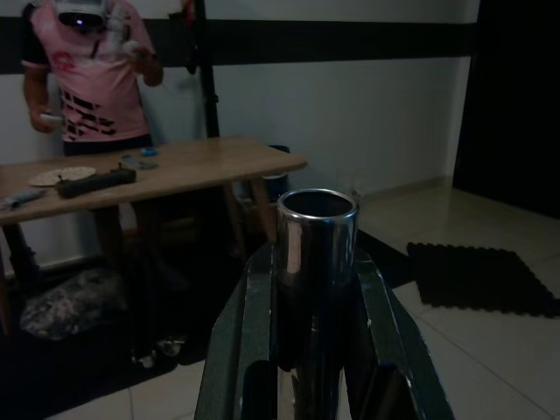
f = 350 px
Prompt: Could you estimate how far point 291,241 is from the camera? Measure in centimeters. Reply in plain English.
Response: Along the camera's viewing axis, point 291,241 is 7.4 centimeters out.

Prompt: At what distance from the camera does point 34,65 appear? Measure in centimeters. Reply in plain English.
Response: The distance between the lens and point 34,65 is 113.7 centimeters.

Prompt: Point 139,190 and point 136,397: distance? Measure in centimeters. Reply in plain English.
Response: The 3D distance between point 139,190 and point 136,397 comes to 61.0 centimeters.

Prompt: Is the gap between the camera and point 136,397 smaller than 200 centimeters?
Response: yep

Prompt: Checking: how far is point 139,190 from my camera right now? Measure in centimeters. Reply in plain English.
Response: Point 139,190 appears at a camera distance of 83.4 centimeters.

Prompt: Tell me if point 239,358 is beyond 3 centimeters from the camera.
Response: yep

